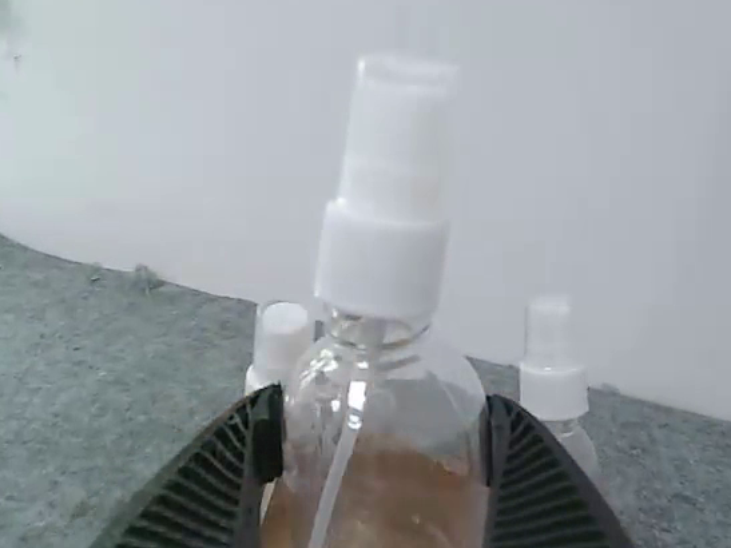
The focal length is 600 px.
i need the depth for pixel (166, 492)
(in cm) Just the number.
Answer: 9.3
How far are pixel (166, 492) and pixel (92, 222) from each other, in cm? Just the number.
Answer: 51.7
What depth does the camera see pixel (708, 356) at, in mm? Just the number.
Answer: 386
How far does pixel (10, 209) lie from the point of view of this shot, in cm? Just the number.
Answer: 59.1
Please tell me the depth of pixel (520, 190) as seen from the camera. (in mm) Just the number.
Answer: 402
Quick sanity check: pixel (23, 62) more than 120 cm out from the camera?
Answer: no
